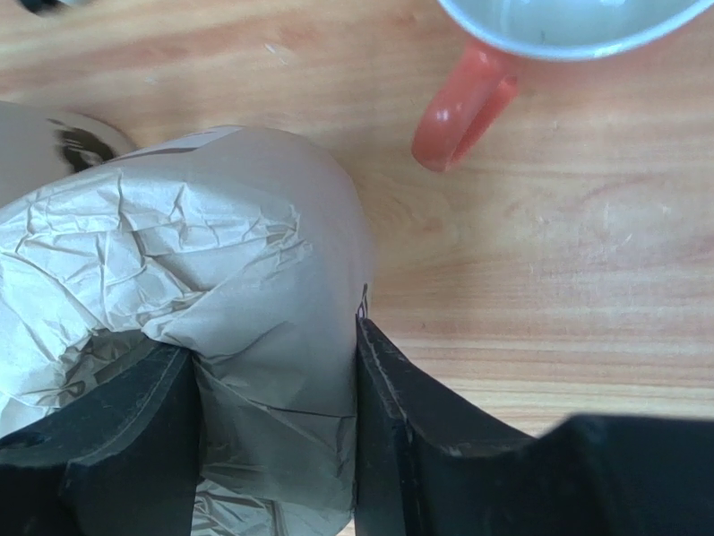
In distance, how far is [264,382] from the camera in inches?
4.64

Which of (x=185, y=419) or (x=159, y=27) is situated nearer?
(x=185, y=419)

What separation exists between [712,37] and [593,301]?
105mm

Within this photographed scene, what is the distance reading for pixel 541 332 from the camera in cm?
25.6

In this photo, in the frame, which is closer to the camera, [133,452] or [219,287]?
[133,452]

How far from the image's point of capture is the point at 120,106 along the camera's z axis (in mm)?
295

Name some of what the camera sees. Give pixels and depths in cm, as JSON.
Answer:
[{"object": "orange-handled mug", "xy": [460, 108], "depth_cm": 17.1}]

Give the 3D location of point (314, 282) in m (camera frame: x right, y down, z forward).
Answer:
(-0.009, 0.003, 0.116)

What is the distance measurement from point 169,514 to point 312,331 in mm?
44

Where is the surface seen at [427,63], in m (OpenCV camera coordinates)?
(0.029, -0.088, 0.255)

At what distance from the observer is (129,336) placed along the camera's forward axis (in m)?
0.117

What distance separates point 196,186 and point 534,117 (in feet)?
0.574

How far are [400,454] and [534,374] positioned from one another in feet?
0.657

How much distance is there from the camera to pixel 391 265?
0.268 m

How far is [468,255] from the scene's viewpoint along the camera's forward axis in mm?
259

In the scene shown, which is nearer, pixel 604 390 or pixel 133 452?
pixel 133 452

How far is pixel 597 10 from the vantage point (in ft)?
0.775

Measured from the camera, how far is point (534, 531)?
4.2cm
